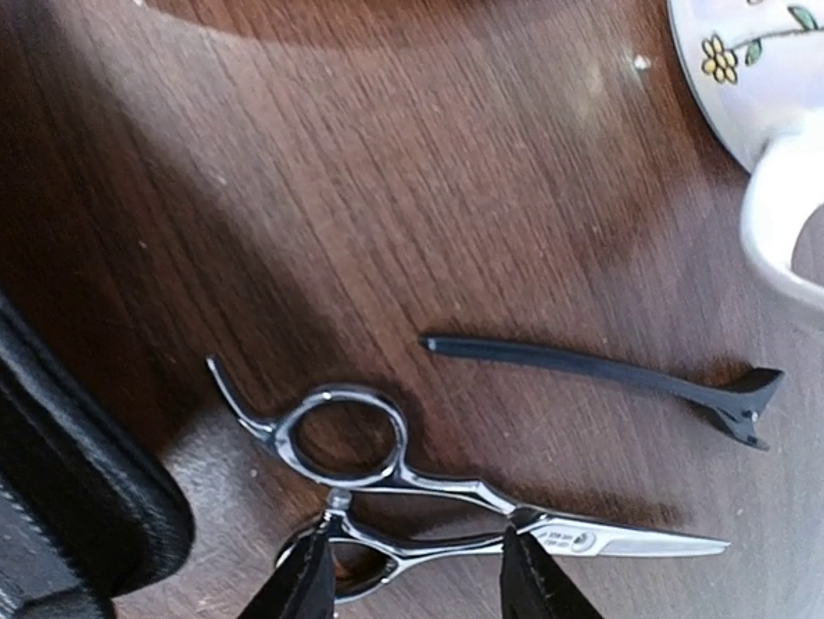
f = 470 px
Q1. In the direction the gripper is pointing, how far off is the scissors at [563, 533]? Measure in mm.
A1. 11 millimeters ahead.

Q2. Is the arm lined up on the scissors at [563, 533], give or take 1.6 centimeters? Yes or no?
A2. no

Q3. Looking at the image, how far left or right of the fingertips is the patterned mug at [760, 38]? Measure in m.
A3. 0.070 meters right, more or less.

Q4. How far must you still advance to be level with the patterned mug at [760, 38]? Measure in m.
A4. The patterned mug at [760, 38] is 0.020 meters ahead.

